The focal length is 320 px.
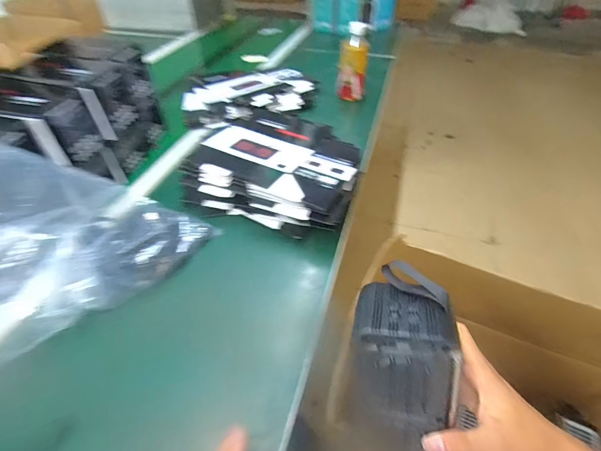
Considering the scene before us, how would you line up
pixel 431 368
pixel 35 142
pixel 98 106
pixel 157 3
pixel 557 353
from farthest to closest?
pixel 157 3, pixel 557 353, pixel 98 106, pixel 35 142, pixel 431 368

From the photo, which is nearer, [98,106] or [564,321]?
[98,106]

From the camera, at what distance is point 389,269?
0.334 metres

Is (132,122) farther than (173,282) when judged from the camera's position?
Yes

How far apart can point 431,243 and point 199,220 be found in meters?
1.422

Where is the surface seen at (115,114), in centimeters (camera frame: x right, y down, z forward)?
(-36.4, -21.8, 64.0)

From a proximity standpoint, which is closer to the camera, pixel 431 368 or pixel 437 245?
pixel 431 368

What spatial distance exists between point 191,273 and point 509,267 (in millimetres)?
1584

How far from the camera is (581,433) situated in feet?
2.495

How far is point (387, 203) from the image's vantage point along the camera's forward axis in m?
2.045

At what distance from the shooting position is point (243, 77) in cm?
100.0

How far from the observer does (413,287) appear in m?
0.318

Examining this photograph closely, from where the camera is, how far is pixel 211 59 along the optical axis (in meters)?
1.540

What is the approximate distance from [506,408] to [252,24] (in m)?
1.975

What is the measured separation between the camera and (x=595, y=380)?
73.6 cm

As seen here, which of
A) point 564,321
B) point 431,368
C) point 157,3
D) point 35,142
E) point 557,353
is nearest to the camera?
point 431,368

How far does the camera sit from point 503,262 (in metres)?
1.580

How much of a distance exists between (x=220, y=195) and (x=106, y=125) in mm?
268

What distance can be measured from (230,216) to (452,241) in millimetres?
1412

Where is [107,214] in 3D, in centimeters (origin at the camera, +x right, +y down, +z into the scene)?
(-33.2, -1.9, 55.9)

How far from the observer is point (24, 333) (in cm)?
40.6

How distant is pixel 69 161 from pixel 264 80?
62.1 centimetres

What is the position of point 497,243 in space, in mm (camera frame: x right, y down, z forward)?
(946, 89, 1562)
